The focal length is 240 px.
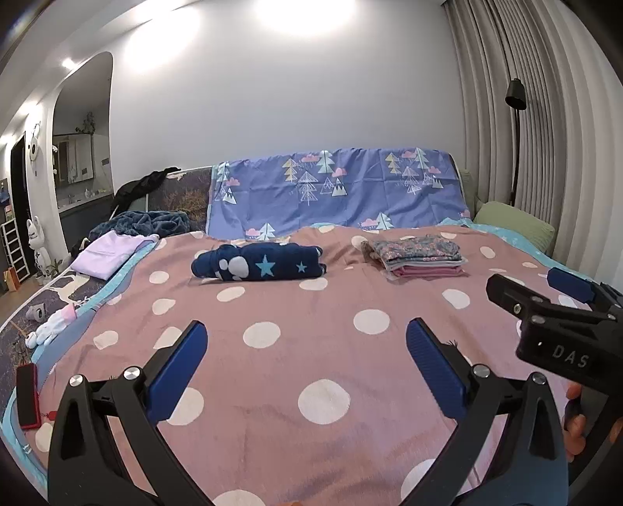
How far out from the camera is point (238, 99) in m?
1.252

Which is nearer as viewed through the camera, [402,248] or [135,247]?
[402,248]

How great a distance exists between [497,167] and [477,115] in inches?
17.32

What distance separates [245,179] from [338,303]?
102.1 cm

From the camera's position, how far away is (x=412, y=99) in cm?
126.3

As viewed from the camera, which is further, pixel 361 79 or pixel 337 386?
pixel 361 79

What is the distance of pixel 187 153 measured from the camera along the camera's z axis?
133.6 cm

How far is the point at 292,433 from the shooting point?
232 millimetres

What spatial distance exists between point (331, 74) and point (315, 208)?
2.991 ft

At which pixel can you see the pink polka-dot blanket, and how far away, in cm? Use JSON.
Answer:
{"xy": [322, 343], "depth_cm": 38.3}

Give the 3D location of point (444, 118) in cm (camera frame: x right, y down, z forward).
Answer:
(94.8, -95.4, 130.2)

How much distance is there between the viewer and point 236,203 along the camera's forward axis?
1244 millimetres

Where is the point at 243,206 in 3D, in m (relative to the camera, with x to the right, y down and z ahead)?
(-0.358, -0.256, 1.246)

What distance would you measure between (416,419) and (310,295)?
0.348m

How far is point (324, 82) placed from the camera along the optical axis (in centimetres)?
123.0

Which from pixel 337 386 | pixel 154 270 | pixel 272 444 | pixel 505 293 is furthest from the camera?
pixel 154 270

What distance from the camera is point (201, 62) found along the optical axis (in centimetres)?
113.2

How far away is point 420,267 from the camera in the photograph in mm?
539
